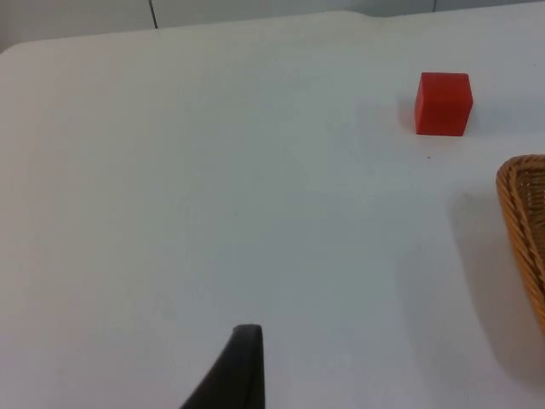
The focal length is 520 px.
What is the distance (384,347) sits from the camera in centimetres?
41.8

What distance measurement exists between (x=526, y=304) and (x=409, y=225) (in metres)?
0.120

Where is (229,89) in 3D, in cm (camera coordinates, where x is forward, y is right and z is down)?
(64.6, -5.7, -15.4)

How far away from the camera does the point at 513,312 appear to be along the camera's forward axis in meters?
0.434

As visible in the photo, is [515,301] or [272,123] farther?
[272,123]

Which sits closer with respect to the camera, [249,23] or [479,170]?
[479,170]

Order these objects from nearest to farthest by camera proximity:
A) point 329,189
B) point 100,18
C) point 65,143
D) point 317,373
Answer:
point 317,373 → point 329,189 → point 65,143 → point 100,18

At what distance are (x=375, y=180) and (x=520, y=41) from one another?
1.056 ft

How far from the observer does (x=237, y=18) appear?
74.9cm

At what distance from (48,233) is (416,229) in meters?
0.352

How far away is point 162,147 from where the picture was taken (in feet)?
1.908

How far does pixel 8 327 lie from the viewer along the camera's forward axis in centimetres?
44.3

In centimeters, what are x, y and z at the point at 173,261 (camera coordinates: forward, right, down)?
(48.1, -9.4, 4.4)

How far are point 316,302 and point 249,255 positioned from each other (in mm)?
78

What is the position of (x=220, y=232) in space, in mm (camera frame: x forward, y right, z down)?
(501, -53, 18)

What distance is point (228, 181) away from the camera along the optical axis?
54.4 cm

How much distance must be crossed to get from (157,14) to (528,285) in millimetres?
591

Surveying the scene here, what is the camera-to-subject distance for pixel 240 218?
511mm

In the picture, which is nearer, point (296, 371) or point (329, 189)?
point (296, 371)

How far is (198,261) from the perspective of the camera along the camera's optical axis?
1.575 feet

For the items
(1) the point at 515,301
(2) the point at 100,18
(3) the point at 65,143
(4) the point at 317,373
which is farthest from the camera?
(2) the point at 100,18

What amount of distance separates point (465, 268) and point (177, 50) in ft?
1.540

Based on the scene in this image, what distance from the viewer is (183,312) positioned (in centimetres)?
44.6
